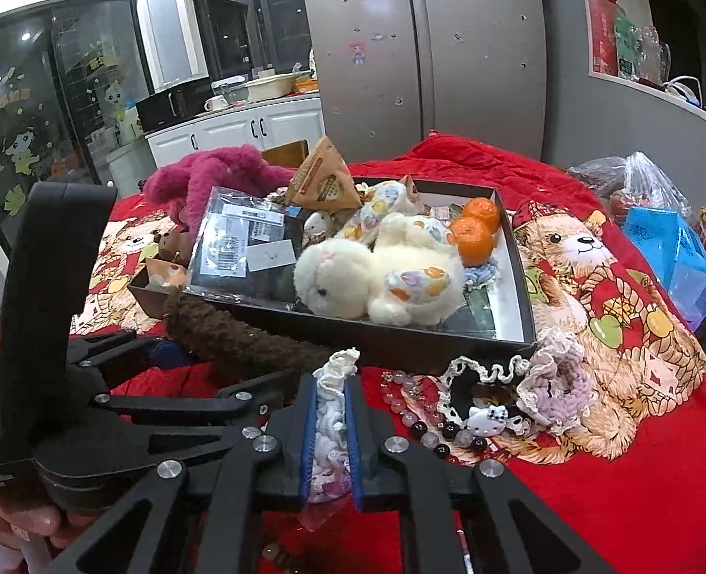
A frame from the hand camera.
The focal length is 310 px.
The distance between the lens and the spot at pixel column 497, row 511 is 5.0 cm.
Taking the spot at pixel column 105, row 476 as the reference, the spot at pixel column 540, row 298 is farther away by 16.6 cm.
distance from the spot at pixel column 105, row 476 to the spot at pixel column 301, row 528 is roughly 10.1 cm
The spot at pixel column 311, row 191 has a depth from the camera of 20.7 cm.
